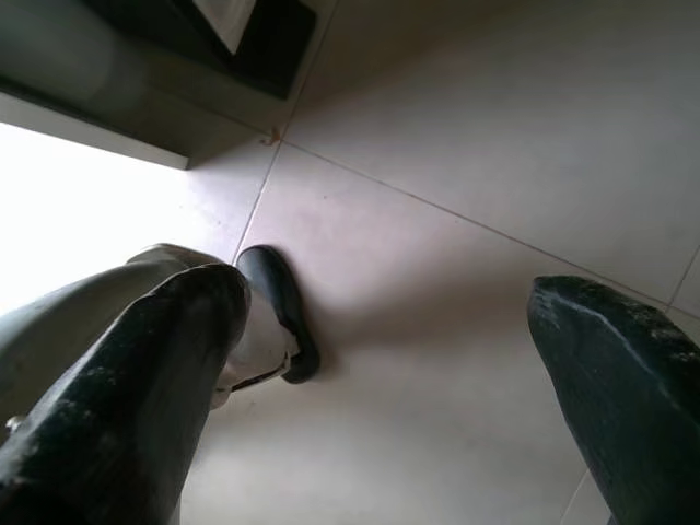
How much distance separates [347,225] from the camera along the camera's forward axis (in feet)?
2.11

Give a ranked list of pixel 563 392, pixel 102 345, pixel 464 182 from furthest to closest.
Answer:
pixel 464 182
pixel 563 392
pixel 102 345

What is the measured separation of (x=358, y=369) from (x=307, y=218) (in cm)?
23.5

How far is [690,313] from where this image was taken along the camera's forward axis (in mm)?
634

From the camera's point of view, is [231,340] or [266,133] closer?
[231,340]

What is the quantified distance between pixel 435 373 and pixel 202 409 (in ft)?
1.98

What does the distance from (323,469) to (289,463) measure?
0.172 feet

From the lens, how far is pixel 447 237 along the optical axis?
63.6cm

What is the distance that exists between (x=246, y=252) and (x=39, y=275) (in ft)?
1.02

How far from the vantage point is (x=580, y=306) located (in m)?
0.08

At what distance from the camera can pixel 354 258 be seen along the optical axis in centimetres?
64.7

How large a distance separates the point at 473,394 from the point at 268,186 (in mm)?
424

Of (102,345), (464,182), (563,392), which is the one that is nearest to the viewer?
(102,345)

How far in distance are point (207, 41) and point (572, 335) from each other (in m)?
0.53

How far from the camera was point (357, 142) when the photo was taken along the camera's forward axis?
0.62m

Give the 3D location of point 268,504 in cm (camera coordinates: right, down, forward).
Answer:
(-12.5, 37.8, 67.5)

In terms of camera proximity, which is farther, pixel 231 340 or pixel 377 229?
pixel 377 229

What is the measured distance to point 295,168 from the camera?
63.5cm

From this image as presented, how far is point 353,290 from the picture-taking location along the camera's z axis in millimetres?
648

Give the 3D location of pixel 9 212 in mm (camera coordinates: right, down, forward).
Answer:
(-495, -66, 638)

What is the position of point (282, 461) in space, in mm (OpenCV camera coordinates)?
(-102, 307, 667)

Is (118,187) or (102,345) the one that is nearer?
(102,345)

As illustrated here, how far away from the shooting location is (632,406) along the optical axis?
0.07 meters
